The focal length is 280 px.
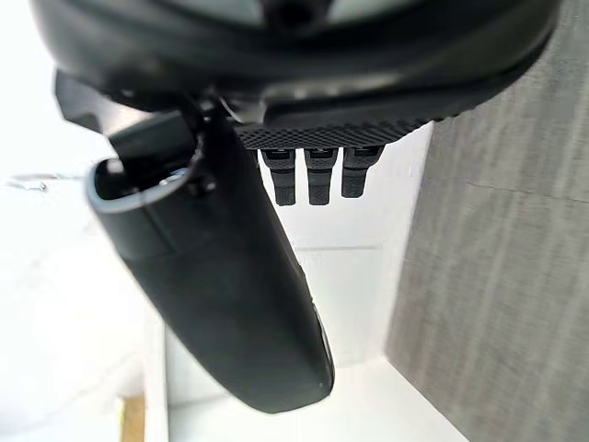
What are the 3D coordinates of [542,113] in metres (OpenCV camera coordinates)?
(0.483, -0.223, 0.543)

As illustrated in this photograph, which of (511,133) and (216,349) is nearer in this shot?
(216,349)

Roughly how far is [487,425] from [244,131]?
87.6cm

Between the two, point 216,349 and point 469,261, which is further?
point 469,261

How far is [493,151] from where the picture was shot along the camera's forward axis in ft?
2.062

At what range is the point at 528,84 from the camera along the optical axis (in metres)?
0.561

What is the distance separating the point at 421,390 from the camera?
816 millimetres

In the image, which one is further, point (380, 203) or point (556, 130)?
point (380, 203)

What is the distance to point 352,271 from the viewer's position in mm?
782

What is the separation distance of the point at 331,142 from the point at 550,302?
67.7 cm

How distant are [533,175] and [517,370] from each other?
0.411m

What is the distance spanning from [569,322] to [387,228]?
1.370ft

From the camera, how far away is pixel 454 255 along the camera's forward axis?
72.0cm

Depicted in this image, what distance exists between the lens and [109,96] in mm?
49

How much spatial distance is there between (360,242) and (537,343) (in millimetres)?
421

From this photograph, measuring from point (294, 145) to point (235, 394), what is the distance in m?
0.072

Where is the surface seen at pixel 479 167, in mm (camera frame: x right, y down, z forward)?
(427, -140, 657)

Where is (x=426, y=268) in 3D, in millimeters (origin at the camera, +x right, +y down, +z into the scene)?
(365, 121, 794)

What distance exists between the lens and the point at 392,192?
771 millimetres

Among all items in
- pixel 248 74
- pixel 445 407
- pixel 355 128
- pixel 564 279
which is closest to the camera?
pixel 248 74

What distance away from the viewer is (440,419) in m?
0.747

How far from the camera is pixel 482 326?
65.4cm

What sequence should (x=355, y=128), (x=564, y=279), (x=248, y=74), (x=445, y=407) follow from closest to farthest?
(x=248, y=74)
(x=355, y=128)
(x=564, y=279)
(x=445, y=407)
